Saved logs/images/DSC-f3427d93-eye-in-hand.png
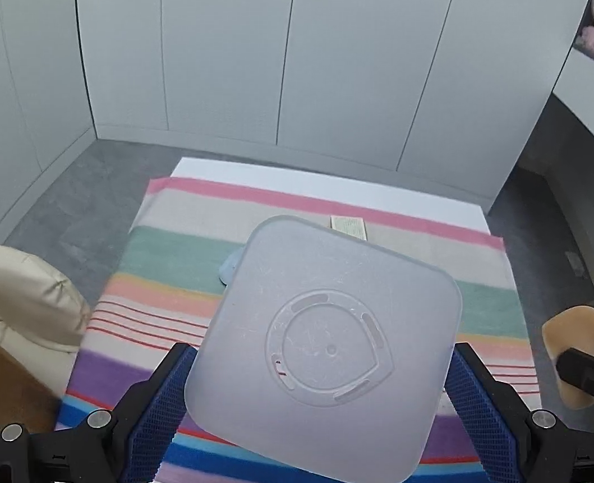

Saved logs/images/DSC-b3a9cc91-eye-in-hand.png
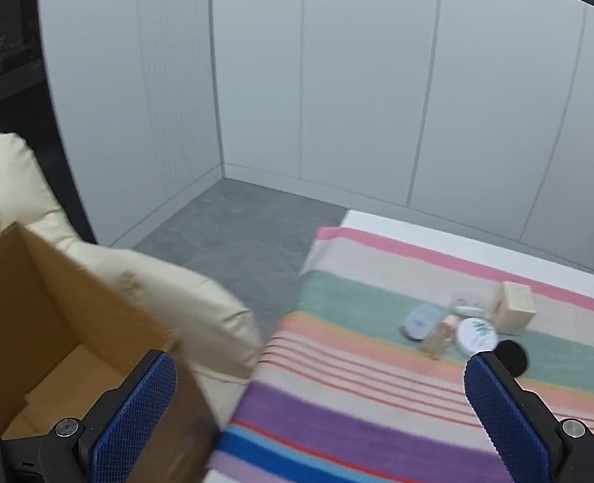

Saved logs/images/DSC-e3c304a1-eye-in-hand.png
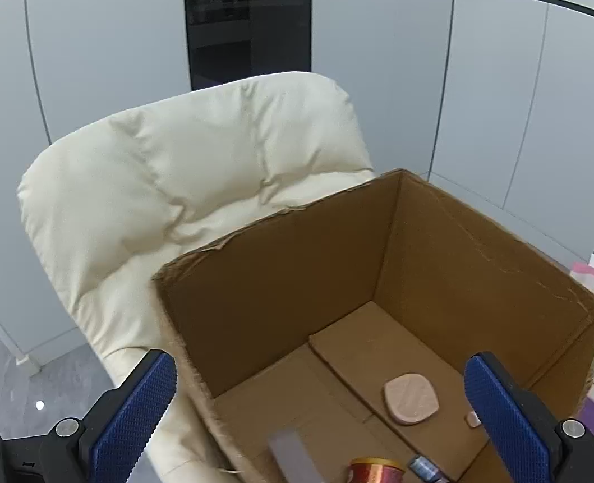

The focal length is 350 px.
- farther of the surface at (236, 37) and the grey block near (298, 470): surface at (236, 37)
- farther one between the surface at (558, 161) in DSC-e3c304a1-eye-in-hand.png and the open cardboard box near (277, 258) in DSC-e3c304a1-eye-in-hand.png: surface at (558, 161) in DSC-e3c304a1-eye-in-hand.png
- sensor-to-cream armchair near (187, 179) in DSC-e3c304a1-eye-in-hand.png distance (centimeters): 42.2
